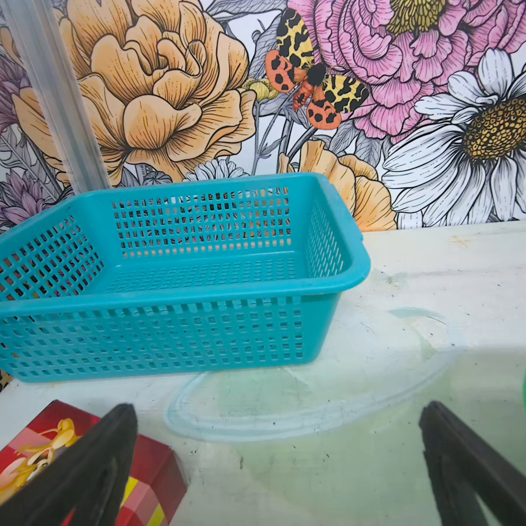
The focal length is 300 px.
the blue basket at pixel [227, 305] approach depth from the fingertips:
4.2 in
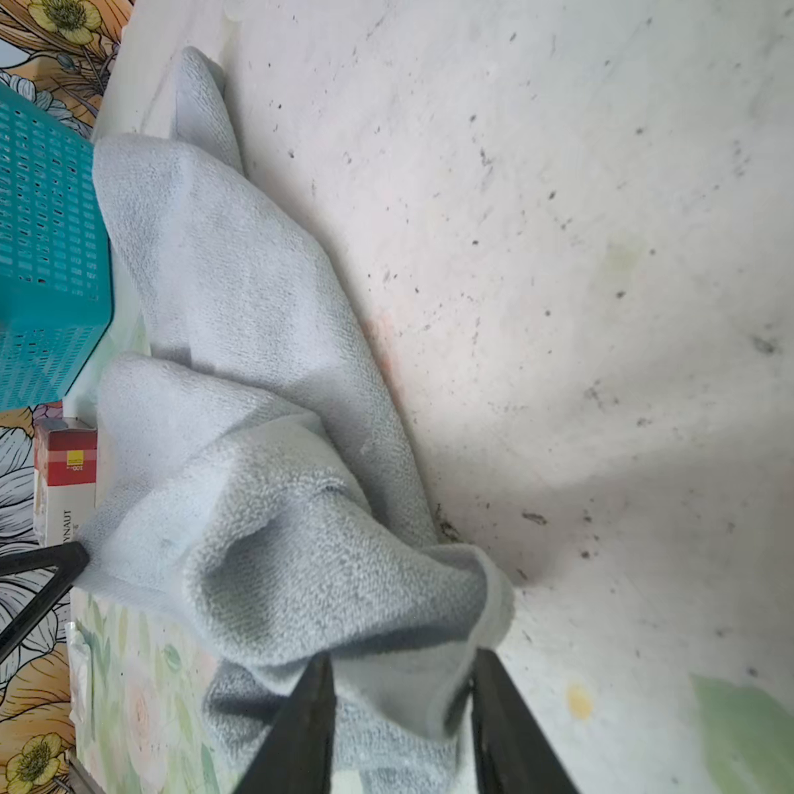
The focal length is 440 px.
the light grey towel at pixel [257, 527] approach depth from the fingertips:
1.8 in
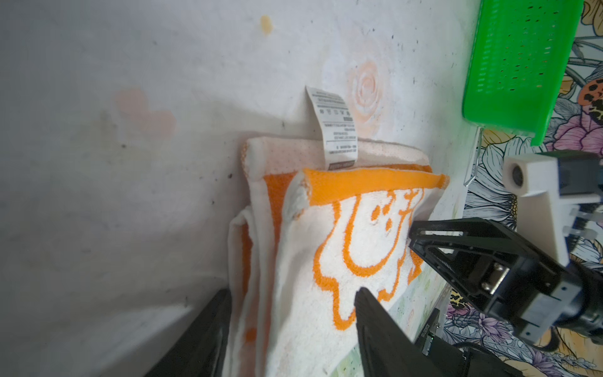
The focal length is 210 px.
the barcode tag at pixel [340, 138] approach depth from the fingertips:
1.9 in
